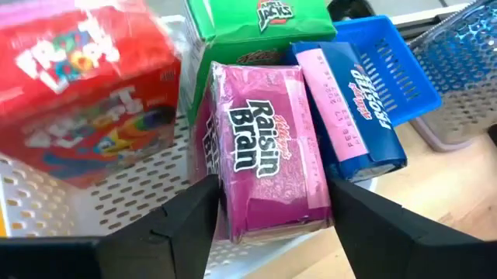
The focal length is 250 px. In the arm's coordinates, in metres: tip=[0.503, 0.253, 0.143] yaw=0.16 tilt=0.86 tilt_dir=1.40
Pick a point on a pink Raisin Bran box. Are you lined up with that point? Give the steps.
Pink Raisin Bran box: at (254, 136)
Going straight down, the gripper lands at: (273, 185)
Gap right in the picture ~ -0.016 m
Gap up in the picture ~ 0.013 m
Picture right, in the arm's axes = (cos(yaw), sin(yaw)) = (cos(0.16), sin(0.16)) = (0.987, 0.159)
Picture up, in the arm's axes = (-sin(yaw), cos(yaw)) = (-0.159, 0.987)
Move = gap right * picture right + gap up * picture up = -0.016 * (0.987, 0.159) + 0.013 * (-0.159, 0.987) = (-0.018, 0.010) m
Target = tip + move = (0.503, 0.253) + (-0.018, 0.010) = (0.485, 0.263) m
Distance to move = sqrt((-0.018)**2 + 0.010**2) = 0.021 m
Lined up (within 0.02 m)? 0.021 >= 0.02, so no
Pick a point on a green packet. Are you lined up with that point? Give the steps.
Green packet: at (242, 32)
Going straight down, the gripper lands at: (273, 185)
Gap right in the picture ~ -0.022 m
Gap up in the picture ~ 0.062 m
Picture right, in the arm's axes = (cos(yaw), sin(yaw)) = (cos(0.16), sin(0.16)) = (0.987, 0.159)
Picture up, in the arm's axes = (-sin(yaw), cos(yaw)) = (-0.159, 0.987)
Move = gap right * picture right + gap up * picture up = -0.022 * (0.987, 0.159) + 0.062 * (-0.159, 0.987) = (-0.032, 0.058) m
Target = tip + move = (0.503, 0.253) + (-0.032, 0.058) = (0.471, 0.311) m
Distance to move = sqrt((-0.032)**2 + 0.058**2) = 0.066 m
Lined up (within 0.02 m)? 0.066 >= 0.02, so no
